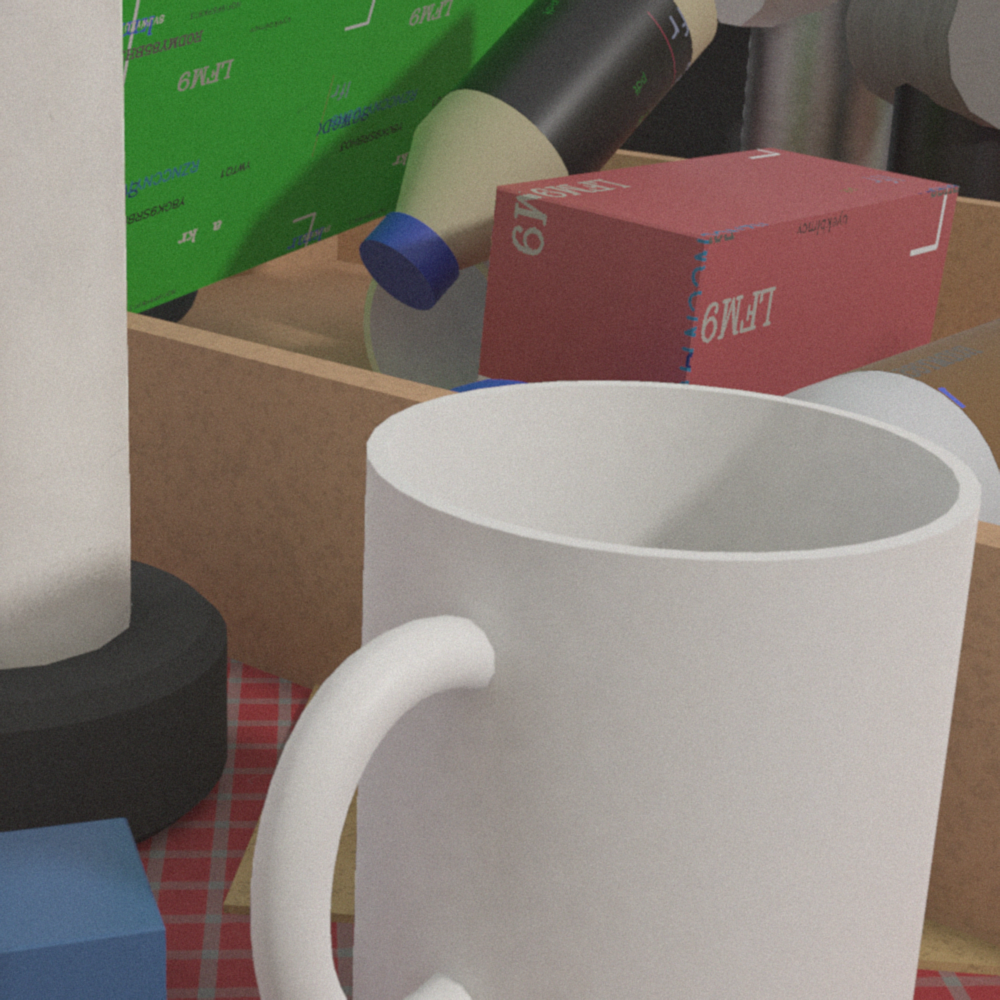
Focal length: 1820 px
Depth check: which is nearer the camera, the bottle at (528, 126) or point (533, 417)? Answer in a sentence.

Of the two, the bottle at (528, 126) and point (533, 417), the one nearest the camera is point (533, 417).

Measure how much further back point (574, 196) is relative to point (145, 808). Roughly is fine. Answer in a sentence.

How much farther point (574, 196) is than point (145, 808) from the camera: 17 cm.

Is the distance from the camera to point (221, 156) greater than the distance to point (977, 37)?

No.

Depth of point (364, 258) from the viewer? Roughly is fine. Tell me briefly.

Looking through the camera, point (364, 258) is about 58 cm away.

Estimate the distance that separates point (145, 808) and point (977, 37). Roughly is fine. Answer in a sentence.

In the real scene, point (145, 808) and point (977, 37) are separated by 58 cm, point to point.

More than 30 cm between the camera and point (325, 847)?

No.

